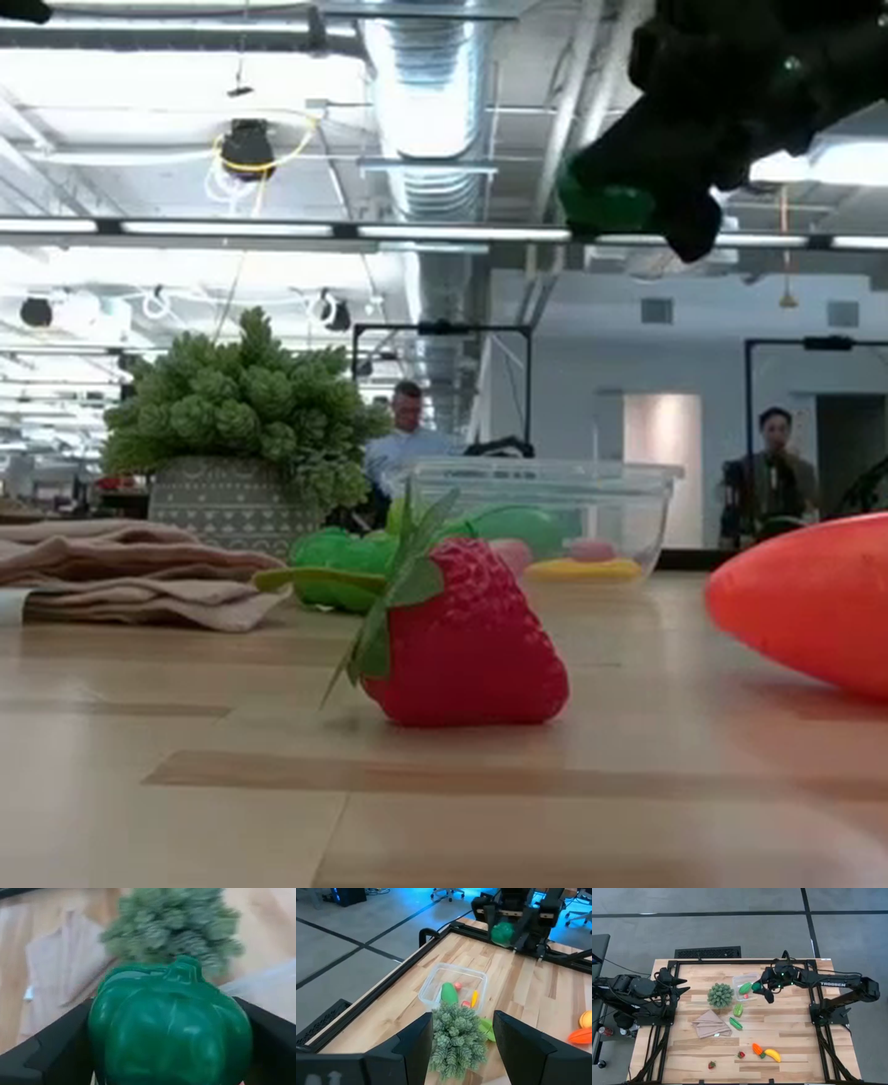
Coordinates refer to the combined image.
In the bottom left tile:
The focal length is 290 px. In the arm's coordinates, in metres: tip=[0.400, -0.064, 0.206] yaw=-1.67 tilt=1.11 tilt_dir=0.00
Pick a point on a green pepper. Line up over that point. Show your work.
Green pepper: pixel (167, 1030)
Where the gripper would land: (162, 1007)
Gap right in the picture ~ 0.003 m
Gap up in the picture ~ -0.026 m
Picture right, in the arm's axes = (cos(yaw), sin(yaw)) = (cos(-1.67), sin(-1.67)) = (-0.099, -0.995)
Picture up, in the arm's axes = (-sin(yaw), cos(yaw)) = (0.995, -0.099)
Move = gap right * picture right + gap up * picture up = 0.003 * (-0.099, -0.995) + (-0.026) * (0.995, -0.099) = (-0.026, 0.000) m
New position = tip + move = (0.400, -0.064) + (-0.026, 0.000) = (0.374, -0.064) m
Distance to move = sqrt((-0.026)**2 + 0.000**2) = 0.026 m
Lined up to begin with (within 0.02 m)? 0.026 >= 0.02, so no
